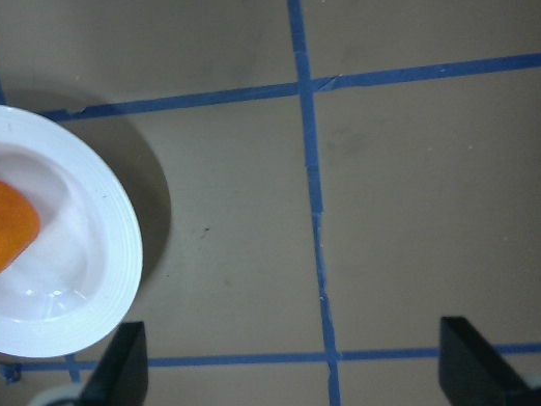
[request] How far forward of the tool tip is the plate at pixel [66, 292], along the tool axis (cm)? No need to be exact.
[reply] 25 centimeters
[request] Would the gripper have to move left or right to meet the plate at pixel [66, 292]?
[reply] left
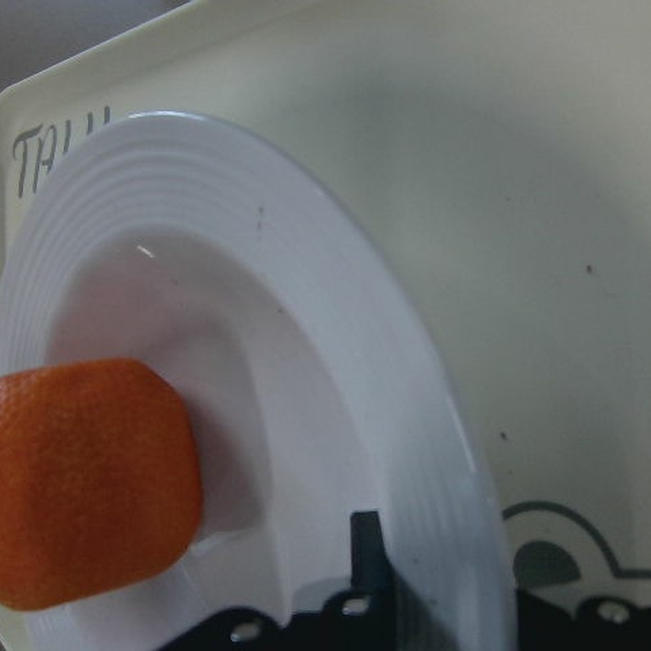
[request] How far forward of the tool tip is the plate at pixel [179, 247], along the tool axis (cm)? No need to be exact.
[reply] 1 centimeter
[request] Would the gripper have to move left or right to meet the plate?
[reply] left
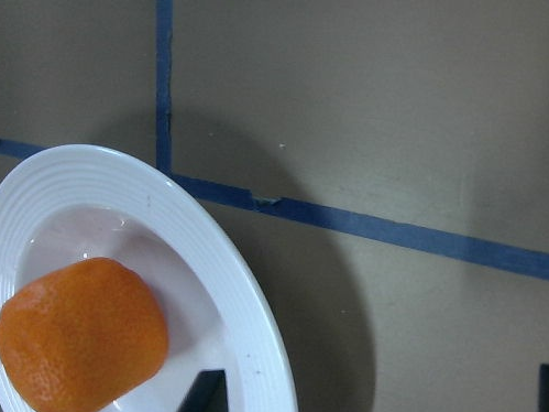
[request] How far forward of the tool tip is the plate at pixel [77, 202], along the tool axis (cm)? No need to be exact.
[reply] 9 centimeters
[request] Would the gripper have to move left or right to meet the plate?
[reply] left
